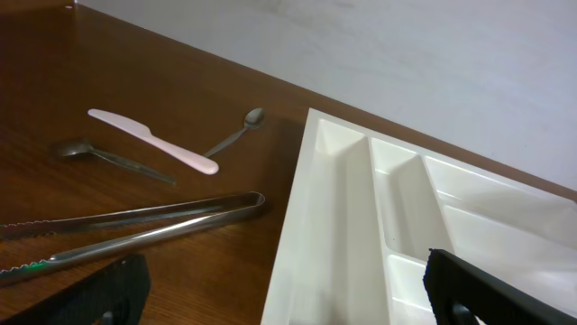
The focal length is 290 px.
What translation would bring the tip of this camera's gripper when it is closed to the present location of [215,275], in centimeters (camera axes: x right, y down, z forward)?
(-6.2, 6.1, 15.1)

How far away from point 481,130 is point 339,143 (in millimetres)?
346

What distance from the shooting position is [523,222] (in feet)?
1.459

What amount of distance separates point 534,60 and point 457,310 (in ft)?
1.940

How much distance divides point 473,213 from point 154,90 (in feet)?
1.579

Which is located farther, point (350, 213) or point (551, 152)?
point (551, 152)

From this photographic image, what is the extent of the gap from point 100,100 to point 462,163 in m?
0.513

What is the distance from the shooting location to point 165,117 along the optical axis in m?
0.395

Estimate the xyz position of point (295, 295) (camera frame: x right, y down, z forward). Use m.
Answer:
(0.005, 0.114, 0.250)

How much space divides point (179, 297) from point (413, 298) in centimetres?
21.1

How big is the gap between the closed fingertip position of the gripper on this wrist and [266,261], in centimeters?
18.6

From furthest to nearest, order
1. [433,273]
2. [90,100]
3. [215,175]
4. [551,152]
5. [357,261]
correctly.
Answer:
[551,152]
[90,100]
[215,175]
[357,261]
[433,273]

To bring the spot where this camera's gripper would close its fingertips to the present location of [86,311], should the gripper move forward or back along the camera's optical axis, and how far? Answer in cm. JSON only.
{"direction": "back", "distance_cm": 2.8}

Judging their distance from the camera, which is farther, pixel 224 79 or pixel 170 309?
pixel 224 79

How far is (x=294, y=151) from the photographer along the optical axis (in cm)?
42.3

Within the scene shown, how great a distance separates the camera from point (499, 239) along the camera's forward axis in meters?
0.357

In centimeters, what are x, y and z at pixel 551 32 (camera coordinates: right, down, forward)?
(41.9, -21.0, 46.5)

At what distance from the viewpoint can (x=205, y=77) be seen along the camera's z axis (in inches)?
20.38

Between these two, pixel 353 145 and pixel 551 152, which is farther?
pixel 551 152

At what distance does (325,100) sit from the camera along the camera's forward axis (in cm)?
58.9

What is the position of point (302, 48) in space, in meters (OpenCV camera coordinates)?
(0.024, -0.220, 0.562)

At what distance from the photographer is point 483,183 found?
424 millimetres

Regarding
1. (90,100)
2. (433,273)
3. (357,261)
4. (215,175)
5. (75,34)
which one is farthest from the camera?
(75,34)

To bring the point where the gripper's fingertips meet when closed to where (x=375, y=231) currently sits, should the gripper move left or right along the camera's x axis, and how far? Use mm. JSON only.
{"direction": "right", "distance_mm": 84}

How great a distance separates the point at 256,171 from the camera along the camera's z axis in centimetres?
36.6

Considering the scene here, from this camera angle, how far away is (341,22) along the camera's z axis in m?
0.521

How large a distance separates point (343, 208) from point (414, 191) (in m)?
0.110
